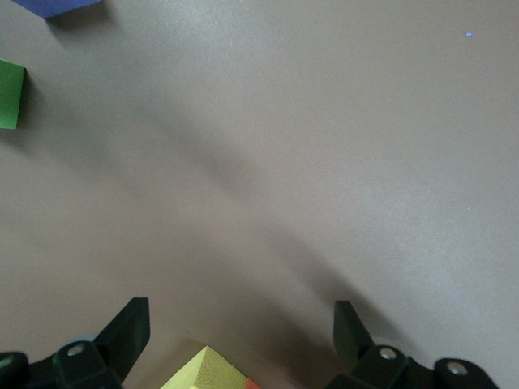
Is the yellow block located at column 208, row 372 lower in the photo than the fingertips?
Yes
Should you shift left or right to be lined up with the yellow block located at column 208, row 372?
Left
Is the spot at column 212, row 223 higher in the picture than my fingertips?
Yes
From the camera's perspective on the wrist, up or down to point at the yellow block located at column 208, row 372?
Down
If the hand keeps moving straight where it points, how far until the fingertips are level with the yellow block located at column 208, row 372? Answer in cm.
13.8 cm
